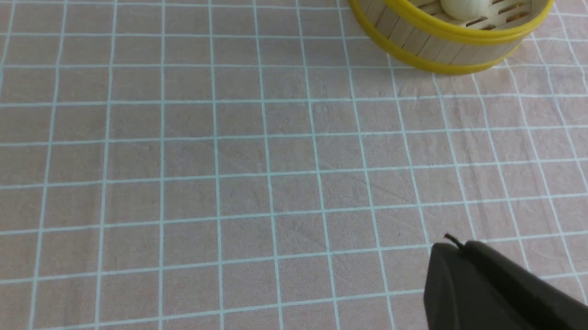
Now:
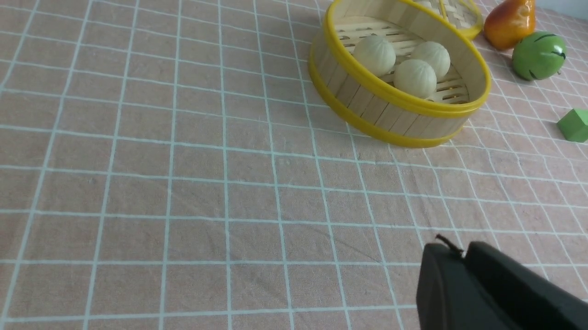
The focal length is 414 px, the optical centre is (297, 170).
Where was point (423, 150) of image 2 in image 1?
[472, 76]
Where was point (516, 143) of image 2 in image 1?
[583, 53]
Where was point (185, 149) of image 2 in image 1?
[226, 107]
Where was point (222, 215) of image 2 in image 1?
[264, 170]
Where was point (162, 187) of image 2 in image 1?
[210, 147]
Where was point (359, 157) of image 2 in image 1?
[399, 94]
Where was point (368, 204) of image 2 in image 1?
[406, 144]
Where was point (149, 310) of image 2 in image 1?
[209, 259]
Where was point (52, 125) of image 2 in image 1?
[106, 96]
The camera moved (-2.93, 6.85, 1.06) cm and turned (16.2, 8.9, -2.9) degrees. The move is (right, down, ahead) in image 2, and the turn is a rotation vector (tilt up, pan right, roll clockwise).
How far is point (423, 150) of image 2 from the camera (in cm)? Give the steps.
In image 1: (472, 76)
Lens distortion: small
Corrected for the turn = (472, 76) rotated by (-16.2, -8.9, 2.9) degrees = (399, 203)
Disparity in y = 203 - 150 = 53 px
Pixels from centre = 203 - 170 = 33 px
Depth = (focal length * move down - pixels from centre * move ahead) / disparity = (414 * 6.85 - 33 * 1.06) / 53 = (2835.9 - 34.98) / 53 = 2800.92 / 53 = 52.8 cm
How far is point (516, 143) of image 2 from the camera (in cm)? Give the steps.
In image 1: (583, 53)
Lens distortion: small
Corrected for the turn = (583, 53) rotated by (-16.2, -8.9, 2.9) degrees = (491, 189)
Disparity in y = 189 - 143 = 46 px
Pixels from centre = 189 - 170 = 19 px
Depth = (focal length * move down - pixels from centre * move ahead) / disparity = (414 * 6.85 - 19 * 1.06) / 46 = (2835.9 - 20.14) / 46 = 2815.76 / 46 = 61.2 cm
